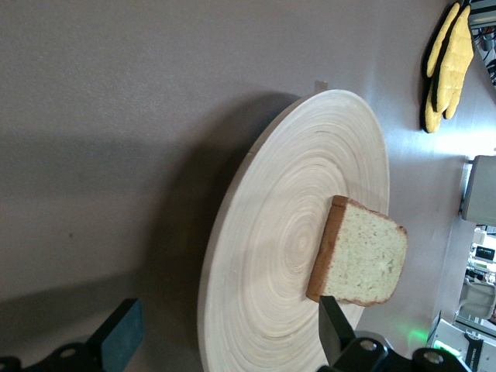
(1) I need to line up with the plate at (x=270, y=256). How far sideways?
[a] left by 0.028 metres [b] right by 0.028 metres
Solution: [b]
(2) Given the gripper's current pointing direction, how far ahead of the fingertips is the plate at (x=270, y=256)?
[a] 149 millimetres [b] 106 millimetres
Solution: [b]
